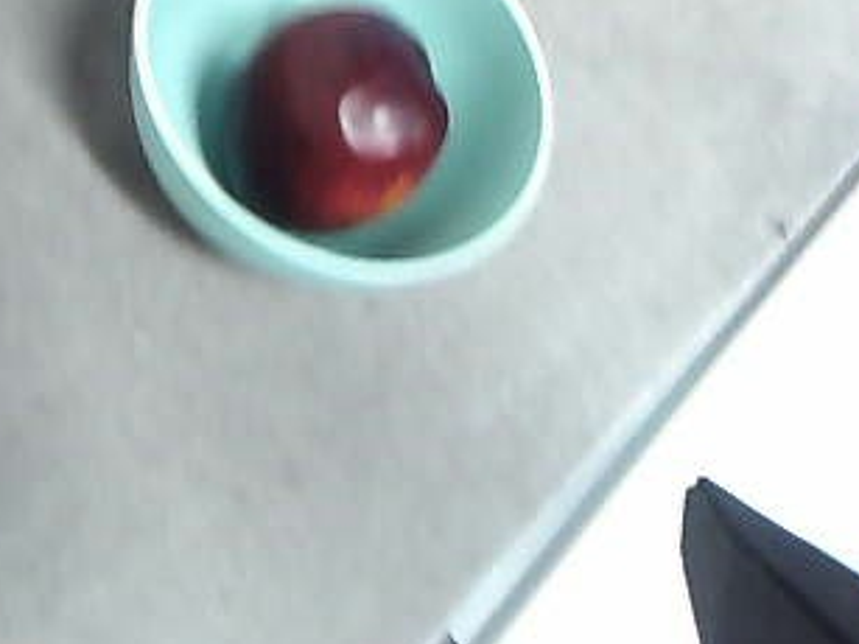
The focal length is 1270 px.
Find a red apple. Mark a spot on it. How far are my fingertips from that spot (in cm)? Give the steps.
Where the fingertips would meet: pixel (344, 520), depth ≈ 12.3 cm
Red apple: pixel (342, 102), depth ≈ 32.9 cm
Ahead = object depth - fingertip depth = 32.9 - 12.3 = 20.6 cm
Right of the fingertips ≈ 0.1 cm
Down from the fingertips ≈ -5.9 cm
Distance = √(ahead² + right² + down²) = √(20.6² + 0.1² + (-5.9)²) = 21.4 cm
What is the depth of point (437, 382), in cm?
37.4
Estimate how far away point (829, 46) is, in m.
0.50
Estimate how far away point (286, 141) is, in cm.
33.4
